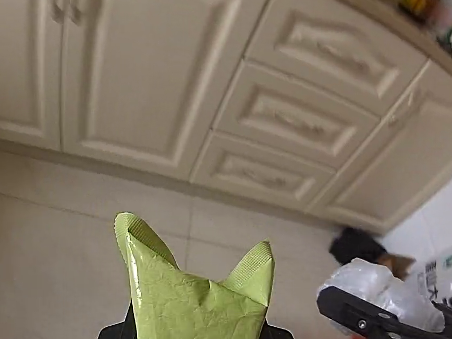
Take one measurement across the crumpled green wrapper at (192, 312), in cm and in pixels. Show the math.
Real size ~ 3.6 cm
Opposite edges: (133, 315), (267, 310)
Size in the image = sqrt((267 - 133)**2 + (315 - 310)**2) = 134 px
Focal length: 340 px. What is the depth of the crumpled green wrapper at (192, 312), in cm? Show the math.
Distance from the camera = focal length * real size / size in the image = 340 * 3.6 / 134 = 9.1 cm
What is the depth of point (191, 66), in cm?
67.4
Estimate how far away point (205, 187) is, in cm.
101.7
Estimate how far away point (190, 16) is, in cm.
57.7
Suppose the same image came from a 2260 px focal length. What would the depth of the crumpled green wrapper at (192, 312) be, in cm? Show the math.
Distance from the camera = focal length * real size / size in the image = 2260 * 3.6 / 134 = 60.7 cm
